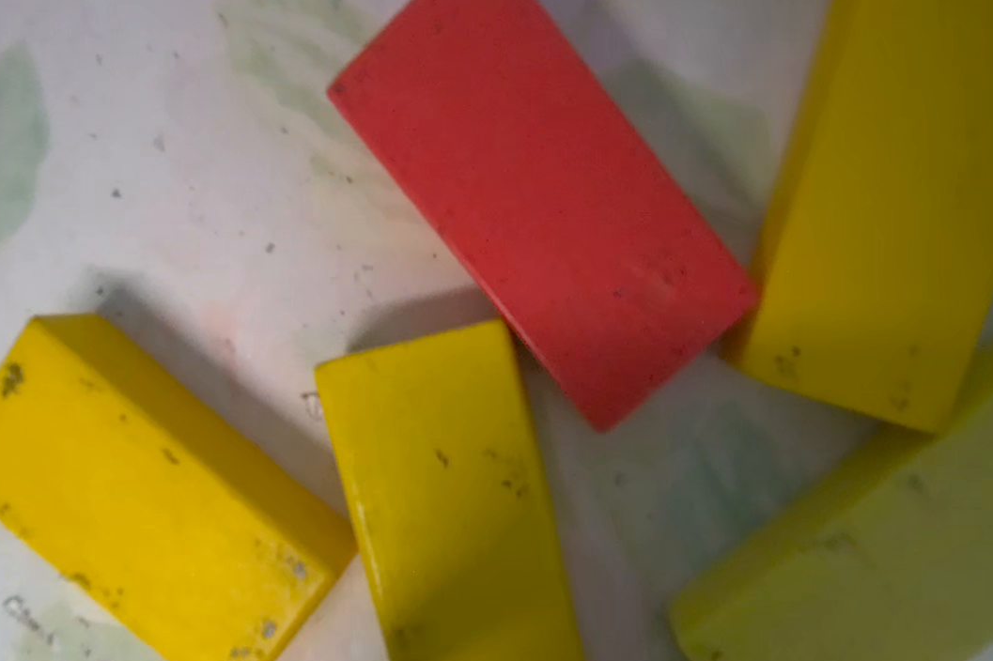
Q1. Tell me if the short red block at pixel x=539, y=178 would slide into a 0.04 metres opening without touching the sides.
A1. Yes

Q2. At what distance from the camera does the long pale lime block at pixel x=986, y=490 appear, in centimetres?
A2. 8.9 centimetres

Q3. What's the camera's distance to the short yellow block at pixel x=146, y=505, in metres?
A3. 0.098 metres

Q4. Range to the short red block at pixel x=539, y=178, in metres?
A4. 0.087 metres

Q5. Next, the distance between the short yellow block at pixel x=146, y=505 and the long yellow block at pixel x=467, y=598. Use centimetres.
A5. 5.1 centimetres

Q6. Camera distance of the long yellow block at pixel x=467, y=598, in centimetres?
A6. 9.7 centimetres

